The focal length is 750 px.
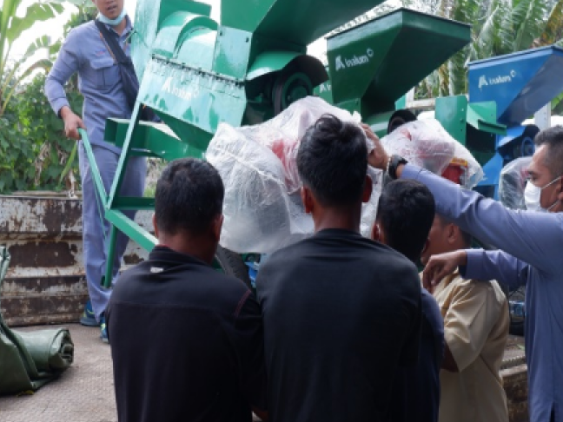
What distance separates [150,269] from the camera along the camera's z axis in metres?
1.74

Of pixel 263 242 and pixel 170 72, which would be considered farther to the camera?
pixel 170 72

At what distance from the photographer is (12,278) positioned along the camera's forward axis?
3481mm

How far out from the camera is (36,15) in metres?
8.66

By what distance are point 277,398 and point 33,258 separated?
2262 millimetres

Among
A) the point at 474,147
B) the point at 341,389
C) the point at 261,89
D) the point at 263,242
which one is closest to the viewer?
the point at 341,389

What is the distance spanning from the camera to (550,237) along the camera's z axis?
2328 mm

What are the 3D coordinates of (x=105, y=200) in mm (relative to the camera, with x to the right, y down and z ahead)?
(-782, -50, 3353)

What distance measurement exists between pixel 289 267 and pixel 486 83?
270 cm

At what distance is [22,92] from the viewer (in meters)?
9.72

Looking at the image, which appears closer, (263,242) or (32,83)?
(263,242)

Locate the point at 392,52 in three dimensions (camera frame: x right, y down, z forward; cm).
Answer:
(41, -59, 278)

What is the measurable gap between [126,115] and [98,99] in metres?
0.16

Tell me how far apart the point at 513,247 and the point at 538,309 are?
291 millimetres

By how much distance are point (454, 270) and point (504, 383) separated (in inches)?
28.2

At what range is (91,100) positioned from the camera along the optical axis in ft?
12.3

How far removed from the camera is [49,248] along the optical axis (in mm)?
3695

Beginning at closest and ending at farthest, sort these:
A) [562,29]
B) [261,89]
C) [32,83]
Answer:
[261,89] < [32,83] < [562,29]

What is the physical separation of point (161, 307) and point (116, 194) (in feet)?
5.76

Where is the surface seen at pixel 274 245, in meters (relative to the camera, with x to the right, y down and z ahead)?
(-0.02, 0.10, 2.16)

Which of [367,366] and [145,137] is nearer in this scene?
[367,366]

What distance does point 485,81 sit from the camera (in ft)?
13.2

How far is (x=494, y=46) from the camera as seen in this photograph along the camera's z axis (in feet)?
35.2
